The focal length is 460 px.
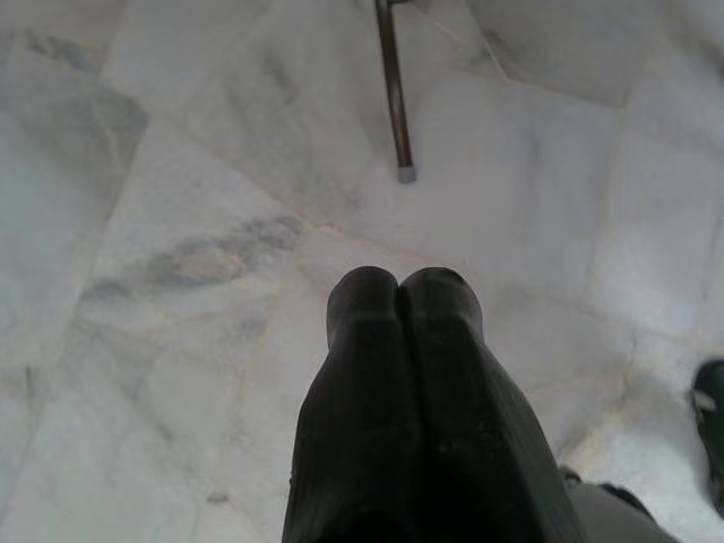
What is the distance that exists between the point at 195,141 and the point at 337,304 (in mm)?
742

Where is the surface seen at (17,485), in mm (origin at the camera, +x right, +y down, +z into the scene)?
(-548, 339, 705)

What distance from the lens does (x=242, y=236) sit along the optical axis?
69.6 centimetres

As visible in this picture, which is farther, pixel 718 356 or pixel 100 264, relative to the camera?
pixel 100 264

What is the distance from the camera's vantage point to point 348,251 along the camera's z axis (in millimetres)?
662

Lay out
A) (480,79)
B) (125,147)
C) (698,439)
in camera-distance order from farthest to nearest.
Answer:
(125,147)
(480,79)
(698,439)

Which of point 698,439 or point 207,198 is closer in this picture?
point 698,439

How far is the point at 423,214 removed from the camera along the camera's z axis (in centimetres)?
65.2

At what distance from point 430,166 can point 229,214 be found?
31.7 cm

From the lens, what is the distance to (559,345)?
0.598m

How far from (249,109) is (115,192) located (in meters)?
0.275

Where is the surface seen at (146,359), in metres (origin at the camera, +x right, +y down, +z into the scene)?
(-0.340, 0.138, 0.694)

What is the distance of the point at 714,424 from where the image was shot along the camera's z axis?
551 mm

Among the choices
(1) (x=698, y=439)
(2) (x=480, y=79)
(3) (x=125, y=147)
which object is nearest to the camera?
(1) (x=698, y=439)

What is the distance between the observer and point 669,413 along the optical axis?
565 mm

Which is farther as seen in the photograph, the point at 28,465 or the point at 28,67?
the point at 28,67

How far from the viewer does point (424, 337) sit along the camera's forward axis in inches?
2.77

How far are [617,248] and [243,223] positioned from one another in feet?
1.761

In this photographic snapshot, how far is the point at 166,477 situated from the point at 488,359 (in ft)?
2.396

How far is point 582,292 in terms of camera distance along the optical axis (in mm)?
603

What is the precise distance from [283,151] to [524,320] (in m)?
0.436

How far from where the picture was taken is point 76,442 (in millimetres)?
696

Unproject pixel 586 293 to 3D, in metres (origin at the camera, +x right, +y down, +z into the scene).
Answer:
(0.294, 0.031, 0.602)
